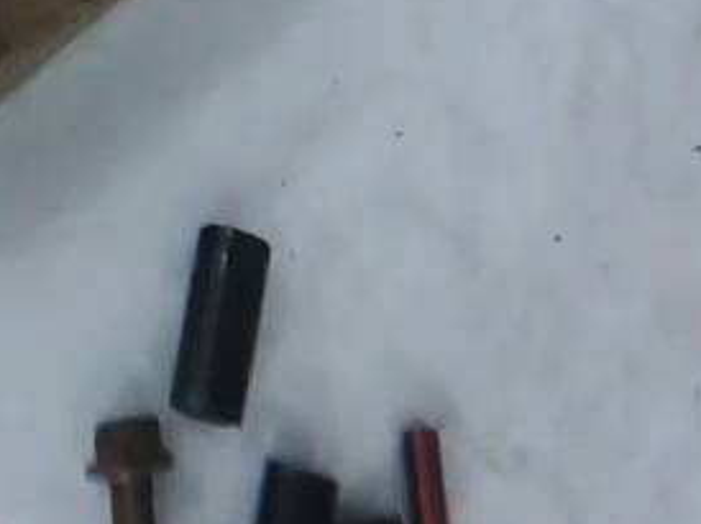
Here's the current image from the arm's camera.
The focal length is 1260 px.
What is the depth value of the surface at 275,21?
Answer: approx. 28.0 cm
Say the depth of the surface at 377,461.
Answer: approx. 27.8 cm
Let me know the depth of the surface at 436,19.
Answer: approx. 28.9 cm
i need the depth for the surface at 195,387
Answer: approx. 25.7 cm
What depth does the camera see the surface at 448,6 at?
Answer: approx. 29.1 cm
